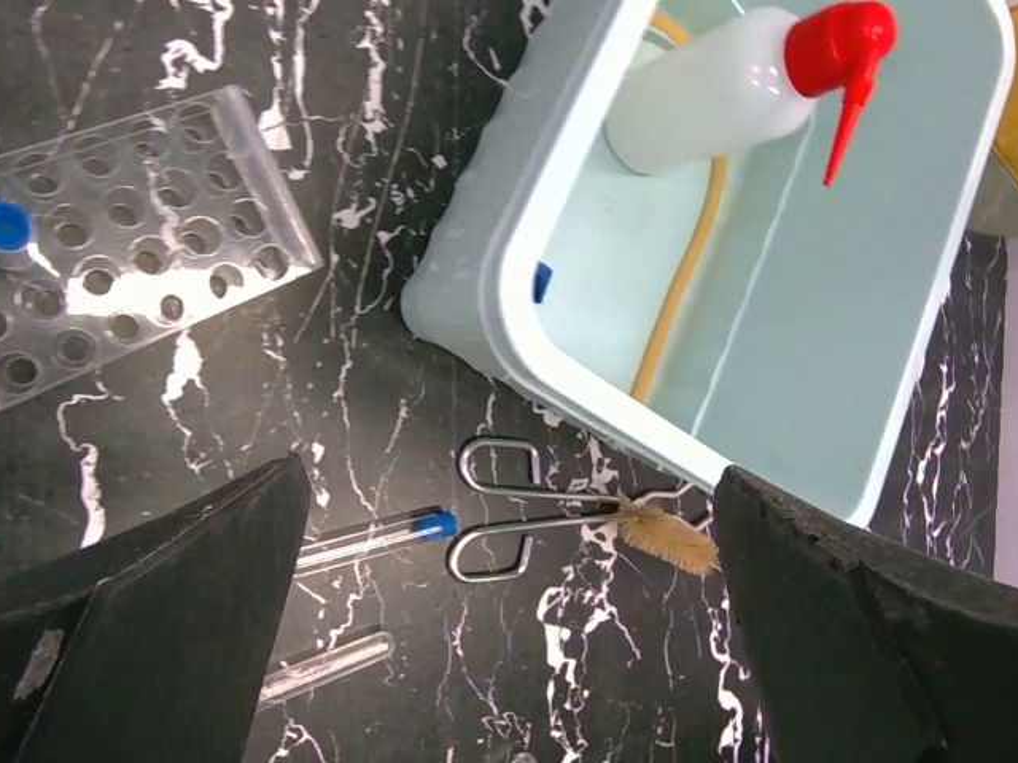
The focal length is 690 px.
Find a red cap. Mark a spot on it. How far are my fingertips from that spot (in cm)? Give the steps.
Where the fingertips would meet: at (504, 470), depth ≈ 14.9 cm
Red cap: at (839, 43), depth ≈ 28.0 cm
Ahead = object depth − fingertip depth = 28.0 − 14.9 = 13.1 cm
Right of the fingertips ≈ 13.5 cm
Down from the fingertips ≈ -16.0 cm
Distance = √(ahead² + right² + down²) = √(13.1² + 13.5² + (-16.0)²) = 24.7 cm
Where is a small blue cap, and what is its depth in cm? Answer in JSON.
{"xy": [0, 223], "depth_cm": 18.5}
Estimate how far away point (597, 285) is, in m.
0.394
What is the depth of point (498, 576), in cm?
37.0
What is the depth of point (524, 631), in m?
0.384
